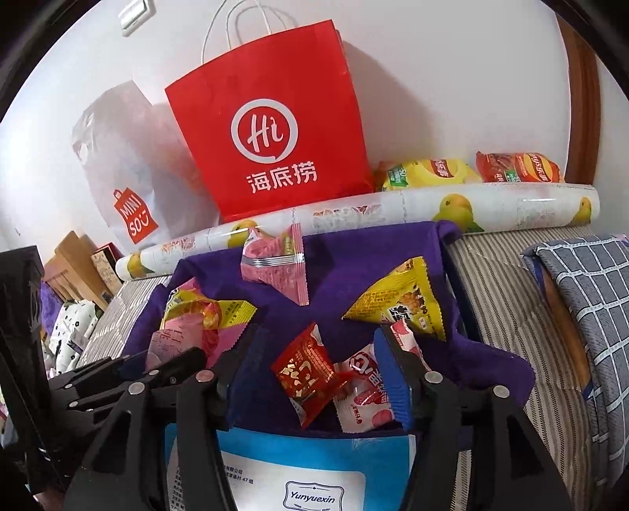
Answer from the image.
depth excess of the surface at 249,122 over the surface at 253,371:
0.154 m
depth excess of the surface at 333,283 over the surface at 379,459:
0.171 m
estimated depth of the surface at 473,96:
0.257 m
measured distance the surface at 333,283 to the surface at 253,371:
0.173 m
